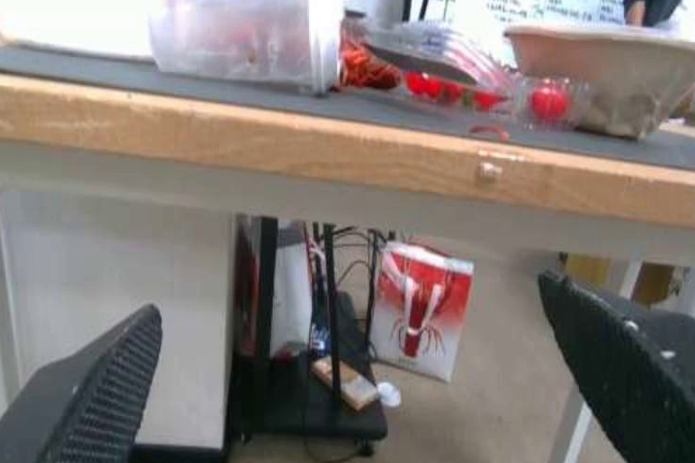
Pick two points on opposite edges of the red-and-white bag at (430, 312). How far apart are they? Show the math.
True size ≈ 28.6 cm
Endpoints: (375, 301), (464, 320)
Size in the image = sqrt((464 - 375)^2 + (320 - 301)^2) = 91 px
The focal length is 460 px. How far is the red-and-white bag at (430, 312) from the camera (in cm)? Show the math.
Depth = focal length * true size / size in the image = 460 * 28.6 / 91 = 144.6 cm
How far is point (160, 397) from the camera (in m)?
1.024
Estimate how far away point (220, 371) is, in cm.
101.6
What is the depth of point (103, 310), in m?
0.954
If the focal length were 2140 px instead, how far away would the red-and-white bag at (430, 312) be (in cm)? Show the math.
Depth = focal length * true size / size in the image = 2140 * 28.6 / 91 = 672.6 cm
